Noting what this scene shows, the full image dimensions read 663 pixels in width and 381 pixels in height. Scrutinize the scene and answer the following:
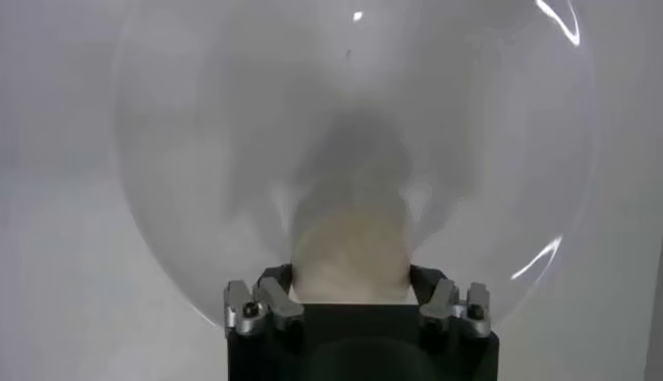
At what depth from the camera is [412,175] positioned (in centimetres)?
24.1

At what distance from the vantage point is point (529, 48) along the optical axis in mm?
240

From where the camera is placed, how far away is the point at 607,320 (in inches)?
10.70

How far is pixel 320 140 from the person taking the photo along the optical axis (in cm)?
23.0

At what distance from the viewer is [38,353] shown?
0.724 feet

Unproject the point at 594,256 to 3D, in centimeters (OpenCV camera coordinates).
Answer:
(20.1, 4.8, 26.5)

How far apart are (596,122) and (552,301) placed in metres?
0.139

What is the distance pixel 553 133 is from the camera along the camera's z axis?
24.9cm

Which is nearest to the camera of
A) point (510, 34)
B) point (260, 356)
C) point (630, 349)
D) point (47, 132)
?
point (260, 356)

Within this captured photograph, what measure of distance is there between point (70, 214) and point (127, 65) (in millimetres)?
102

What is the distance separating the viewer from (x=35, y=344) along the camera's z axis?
0.220 metres

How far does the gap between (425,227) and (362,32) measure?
0.140 meters

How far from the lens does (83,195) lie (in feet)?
0.709

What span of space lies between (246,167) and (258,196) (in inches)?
0.81

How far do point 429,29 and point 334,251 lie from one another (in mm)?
163

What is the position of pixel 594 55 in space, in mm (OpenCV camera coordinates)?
(191, -103, 251)

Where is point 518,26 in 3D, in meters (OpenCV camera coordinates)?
(0.127, -0.117, 0.237)

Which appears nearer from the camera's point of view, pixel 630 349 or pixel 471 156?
pixel 471 156

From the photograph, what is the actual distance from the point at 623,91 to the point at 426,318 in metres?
0.244

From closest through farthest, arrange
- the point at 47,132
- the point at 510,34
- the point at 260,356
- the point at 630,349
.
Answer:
the point at 260,356 < the point at 47,132 < the point at 510,34 < the point at 630,349

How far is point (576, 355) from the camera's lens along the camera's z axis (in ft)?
0.889

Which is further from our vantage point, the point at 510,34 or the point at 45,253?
the point at 510,34
